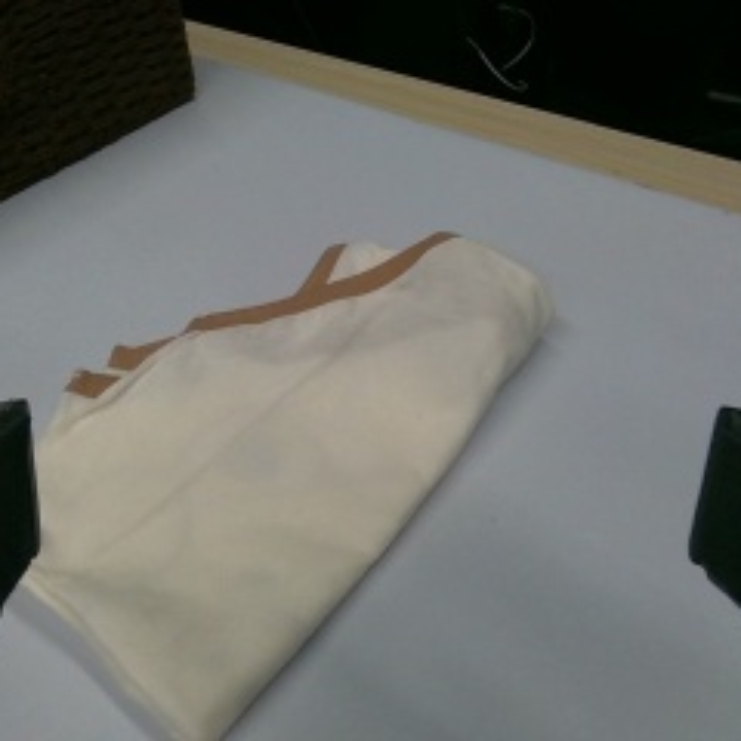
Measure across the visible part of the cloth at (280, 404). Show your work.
Physical size ≈ 23.0 cm
Opposite edges: (64, 654), (427, 236)
Size in the image = sqrt((427 - 64)^2 + (654 - 236)^2) = 554 px
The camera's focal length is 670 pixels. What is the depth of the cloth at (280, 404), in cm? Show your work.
Depth = focal length * physical size / size in the image = 670 * 23.0 / 554 = 27.8 cm
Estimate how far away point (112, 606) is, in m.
0.229
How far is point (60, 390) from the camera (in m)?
0.313
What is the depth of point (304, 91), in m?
0.503
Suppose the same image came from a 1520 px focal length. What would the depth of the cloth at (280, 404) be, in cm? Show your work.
Depth = focal length * physical size / size in the image = 1520 * 23.0 / 554 = 63.1 cm
